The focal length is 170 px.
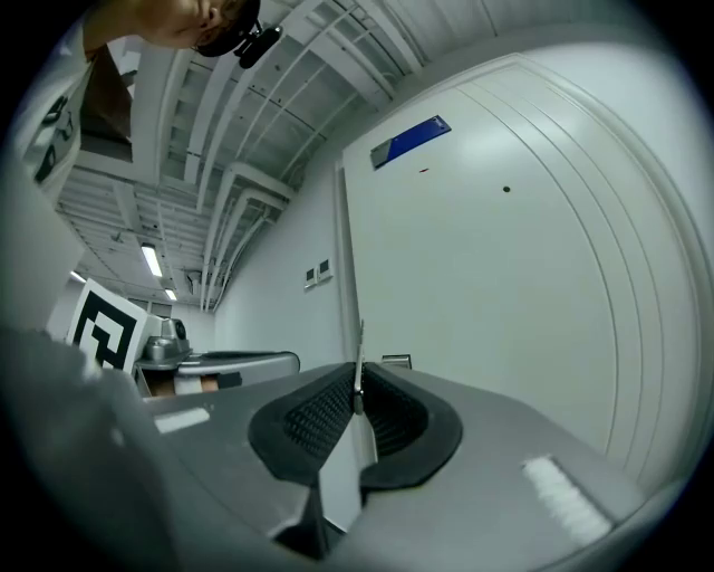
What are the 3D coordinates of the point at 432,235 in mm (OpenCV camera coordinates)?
(158, -106, 355)

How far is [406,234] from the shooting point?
395 mm

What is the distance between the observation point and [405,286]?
1.226ft

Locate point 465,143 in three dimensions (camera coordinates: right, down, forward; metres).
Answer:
(0.273, -0.365, 0.326)

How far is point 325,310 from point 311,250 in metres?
0.305

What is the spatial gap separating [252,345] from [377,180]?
4.644 ft

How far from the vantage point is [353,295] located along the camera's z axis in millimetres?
554

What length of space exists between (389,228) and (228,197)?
4.423 ft

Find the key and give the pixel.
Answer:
(358, 378)

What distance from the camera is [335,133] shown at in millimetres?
908

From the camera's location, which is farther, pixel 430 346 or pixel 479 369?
pixel 430 346

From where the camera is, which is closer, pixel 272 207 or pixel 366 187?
pixel 366 187

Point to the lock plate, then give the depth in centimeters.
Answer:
(396, 361), 34.8 centimeters

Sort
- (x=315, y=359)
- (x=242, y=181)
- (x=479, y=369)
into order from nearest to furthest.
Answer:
(x=479, y=369), (x=315, y=359), (x=242, y=181)

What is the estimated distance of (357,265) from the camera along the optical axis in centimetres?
47.4

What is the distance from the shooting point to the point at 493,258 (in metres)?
0.271

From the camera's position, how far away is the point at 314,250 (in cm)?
75.7

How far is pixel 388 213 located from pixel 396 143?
0.929 ft

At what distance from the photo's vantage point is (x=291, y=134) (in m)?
0.867
